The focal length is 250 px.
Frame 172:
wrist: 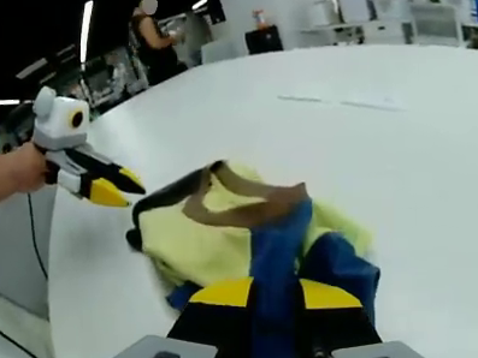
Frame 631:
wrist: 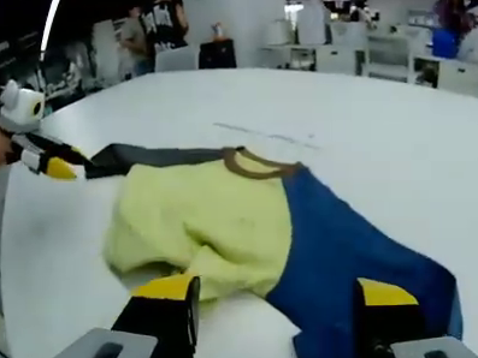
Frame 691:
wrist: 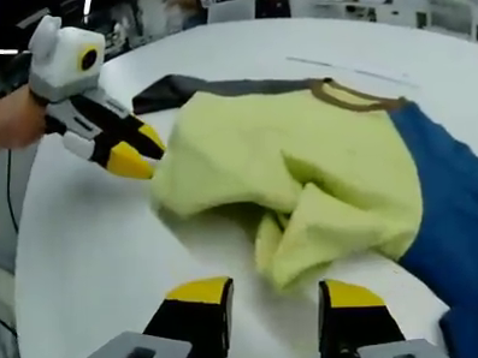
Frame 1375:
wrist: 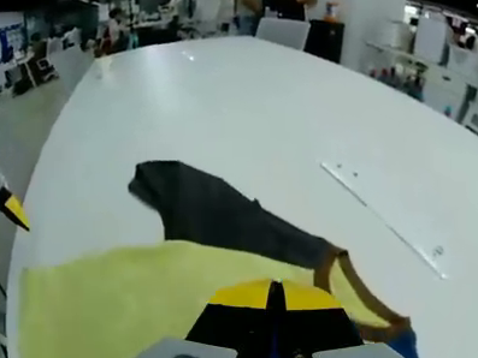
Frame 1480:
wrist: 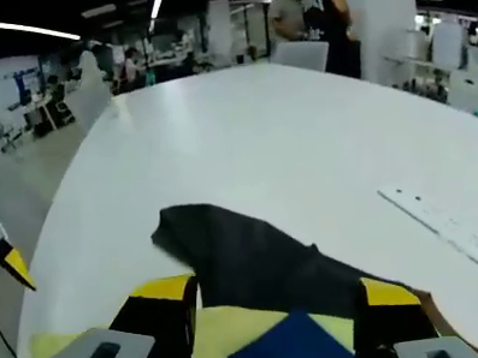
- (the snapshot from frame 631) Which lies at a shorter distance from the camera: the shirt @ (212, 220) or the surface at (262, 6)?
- the shirt @ (212, 220)
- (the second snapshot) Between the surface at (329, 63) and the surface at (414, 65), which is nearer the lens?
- the surface at (414, 65)
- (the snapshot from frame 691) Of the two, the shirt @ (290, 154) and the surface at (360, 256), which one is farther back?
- the shirt @ (290, 154)
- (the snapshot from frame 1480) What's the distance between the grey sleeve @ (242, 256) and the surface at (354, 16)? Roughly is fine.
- 2.8 m
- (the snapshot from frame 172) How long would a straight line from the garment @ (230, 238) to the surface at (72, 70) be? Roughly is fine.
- 6.3 m
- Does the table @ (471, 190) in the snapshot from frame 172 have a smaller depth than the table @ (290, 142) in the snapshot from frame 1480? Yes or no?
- yes
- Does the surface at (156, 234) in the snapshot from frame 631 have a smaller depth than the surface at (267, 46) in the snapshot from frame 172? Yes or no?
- yes
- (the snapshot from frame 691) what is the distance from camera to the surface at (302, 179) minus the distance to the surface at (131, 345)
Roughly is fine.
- 0.1 m
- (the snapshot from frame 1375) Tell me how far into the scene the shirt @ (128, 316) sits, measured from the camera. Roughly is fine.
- 0.2 m
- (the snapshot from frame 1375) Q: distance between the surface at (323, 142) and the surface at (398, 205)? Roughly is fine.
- 0.2 m
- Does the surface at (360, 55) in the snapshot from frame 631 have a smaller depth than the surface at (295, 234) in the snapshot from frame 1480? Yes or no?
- no
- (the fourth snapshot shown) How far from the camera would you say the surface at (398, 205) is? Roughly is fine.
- 0.3 m
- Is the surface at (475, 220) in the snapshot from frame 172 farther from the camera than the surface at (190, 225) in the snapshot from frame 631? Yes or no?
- no
